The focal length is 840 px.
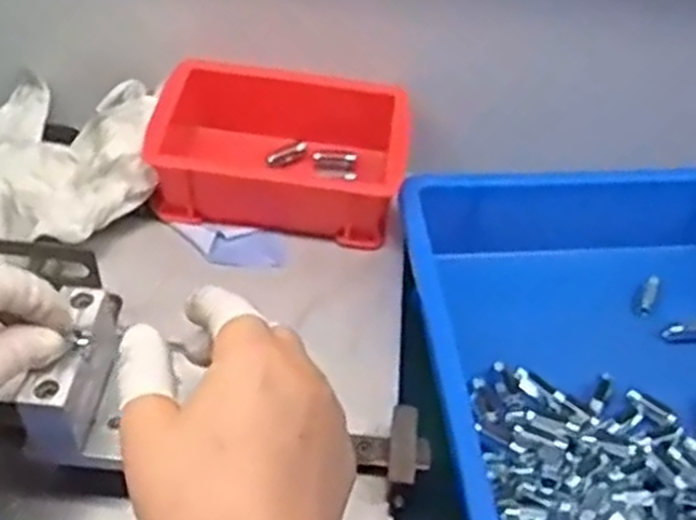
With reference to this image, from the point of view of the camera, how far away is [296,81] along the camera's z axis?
530mm

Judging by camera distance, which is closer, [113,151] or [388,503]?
[388,503]

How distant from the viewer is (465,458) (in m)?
0.380

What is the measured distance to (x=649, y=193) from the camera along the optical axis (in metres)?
0.525

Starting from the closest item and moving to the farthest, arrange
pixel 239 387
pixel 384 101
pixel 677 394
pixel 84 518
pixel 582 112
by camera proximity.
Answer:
pixel 239 387, pixel 84 518, pixel 677 394, pixel 384 101, pixel 582 112

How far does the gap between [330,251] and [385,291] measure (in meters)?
0.042

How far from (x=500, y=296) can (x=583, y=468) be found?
135 mm

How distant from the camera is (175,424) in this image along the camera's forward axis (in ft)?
0.922

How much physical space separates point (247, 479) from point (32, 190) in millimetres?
293

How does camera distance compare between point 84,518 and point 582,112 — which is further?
point 582,112

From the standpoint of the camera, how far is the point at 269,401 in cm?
28.1

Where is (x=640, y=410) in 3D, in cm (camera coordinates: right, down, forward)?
(15.9, 8.2, 46.2)

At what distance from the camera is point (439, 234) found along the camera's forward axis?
1.720 feet

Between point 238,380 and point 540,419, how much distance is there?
0.705 feet

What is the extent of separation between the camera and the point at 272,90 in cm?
53.4

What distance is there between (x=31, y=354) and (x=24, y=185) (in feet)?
0.608

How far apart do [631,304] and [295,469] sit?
308mm

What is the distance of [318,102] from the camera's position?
53.4 cm

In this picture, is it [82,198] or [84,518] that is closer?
[84,518]

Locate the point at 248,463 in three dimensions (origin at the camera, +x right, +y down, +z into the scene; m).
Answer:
(-0.032, 0.064, 0.269)

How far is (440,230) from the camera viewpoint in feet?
1.715

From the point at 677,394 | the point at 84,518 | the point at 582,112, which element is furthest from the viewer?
the point at 582,112

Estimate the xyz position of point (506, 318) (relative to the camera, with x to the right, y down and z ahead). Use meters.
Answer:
(0.097, 0.036, 0.519)
